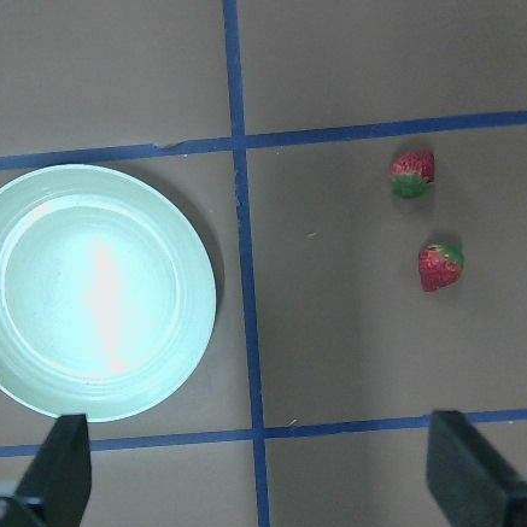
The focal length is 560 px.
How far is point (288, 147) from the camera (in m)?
0.42
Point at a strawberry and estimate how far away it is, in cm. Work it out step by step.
Location: (413, 171)
Edge pixels: (411, 151), (411, 197)
Apparent span = 197 - 151 = 46 px
Real span ~ 3.2 cm
Distance = focal length * real span / apparent span = 560 * 3.2 / 46 = 39.0 cm
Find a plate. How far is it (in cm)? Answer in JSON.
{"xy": [85, 282], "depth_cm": 43.7}
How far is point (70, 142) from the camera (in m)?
0.42
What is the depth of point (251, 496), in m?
0.49
